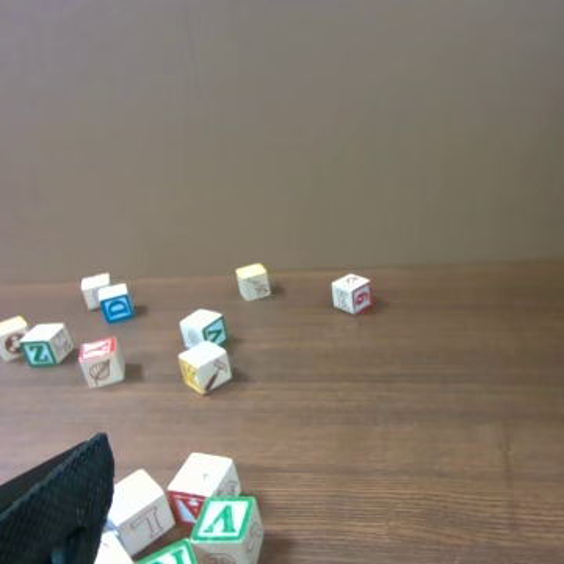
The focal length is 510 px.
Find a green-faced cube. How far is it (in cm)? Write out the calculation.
Position in the image: (226, 539)
Opposite edges: (193, 530), (263, 530)
Apparent size = 263 − 193 = 70 px
Actual size ≈ 3.9 cm
Depth = focal length × actual size ÷ apparent size = 510 × 3.9 ÷ 70 = 28.4 cm
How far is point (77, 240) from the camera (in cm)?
65.5
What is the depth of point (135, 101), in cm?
57.4
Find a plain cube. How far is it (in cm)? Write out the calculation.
Position in the image: (204, 365)
Opposite edges: (183, 379), (225, 355)
Apparent size = √((225 − 183)² + (379 − 355)²) = 48 px
Actual size ≈ 4.3 cm
Depth = focal length × actual size ÷ apparent size = 510 × 4.3 ÷ 48 = 45.7 cm
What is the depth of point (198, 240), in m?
0.642
